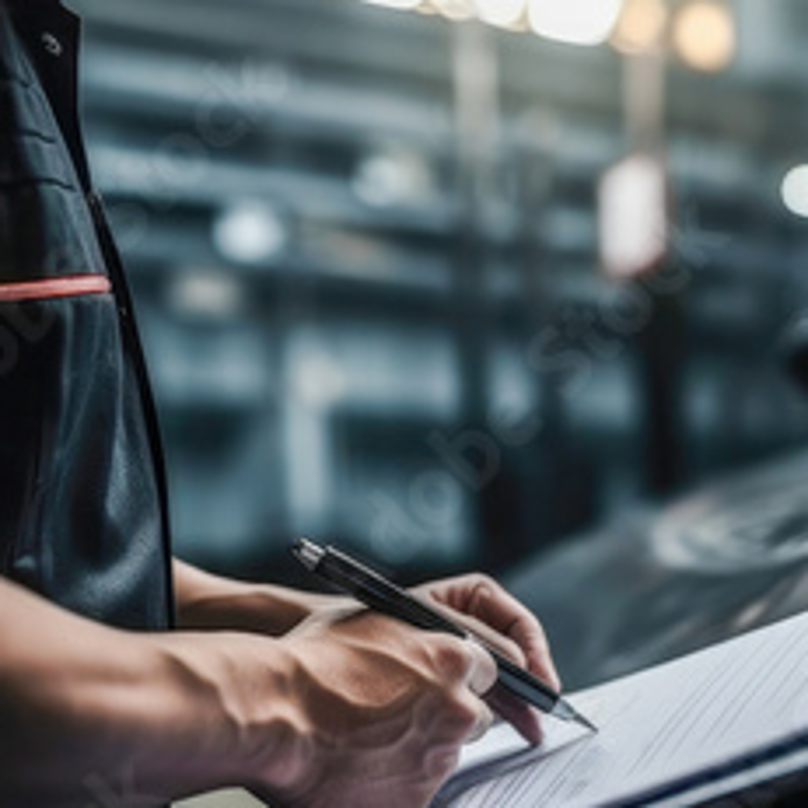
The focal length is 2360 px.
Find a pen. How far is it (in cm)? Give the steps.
Position in the image: (428, 620)
Endpoints: (295, 543), (596, 729)
Span in the image = sqrt((596 - 295)**2 + (729 - 543)**2) = 354 px
Real span ~ 15.4 cm
Distance = focal length * real span / span in the image = 2360 * 15.4 / 354 = 102.7 cm
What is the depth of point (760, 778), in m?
0.826
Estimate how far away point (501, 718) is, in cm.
108.7
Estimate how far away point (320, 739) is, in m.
0.936
